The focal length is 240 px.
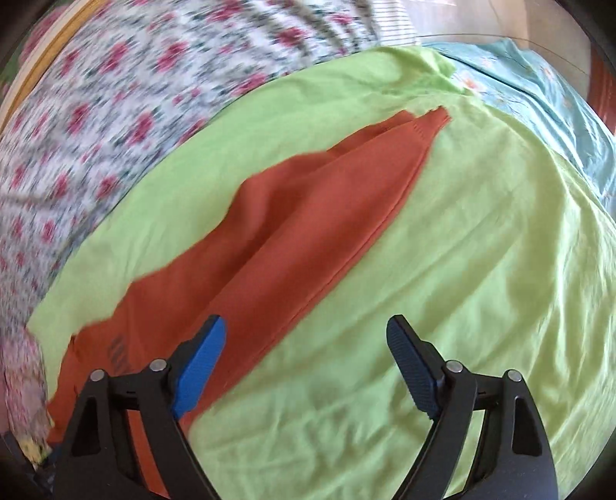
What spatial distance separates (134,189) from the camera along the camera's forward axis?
1.060ft

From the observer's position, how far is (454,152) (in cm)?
21.4

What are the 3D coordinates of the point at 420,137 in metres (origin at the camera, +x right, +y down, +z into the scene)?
(0.128, -0.130, 0.219)

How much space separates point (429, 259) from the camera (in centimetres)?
18.0

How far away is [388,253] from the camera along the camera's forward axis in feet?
0.64

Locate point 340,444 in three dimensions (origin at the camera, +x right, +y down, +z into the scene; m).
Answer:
(0.028, 0.152, 0.143)

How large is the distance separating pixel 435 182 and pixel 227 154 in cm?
29.4

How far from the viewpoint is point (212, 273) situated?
0.24 m

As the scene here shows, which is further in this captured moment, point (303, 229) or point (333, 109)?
point (333, 109)

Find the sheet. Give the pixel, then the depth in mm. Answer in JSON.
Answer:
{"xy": [462, 269], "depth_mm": 166}

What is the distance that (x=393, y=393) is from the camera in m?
0.15

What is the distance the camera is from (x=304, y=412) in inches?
6.43

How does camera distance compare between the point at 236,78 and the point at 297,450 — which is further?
the point at 236,78

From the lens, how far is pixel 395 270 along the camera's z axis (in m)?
0.19

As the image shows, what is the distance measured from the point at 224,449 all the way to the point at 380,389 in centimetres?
15.7

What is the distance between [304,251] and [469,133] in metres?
0.26

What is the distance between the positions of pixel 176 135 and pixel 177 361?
38.6 centimetres

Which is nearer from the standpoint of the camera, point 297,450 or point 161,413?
point 161,413
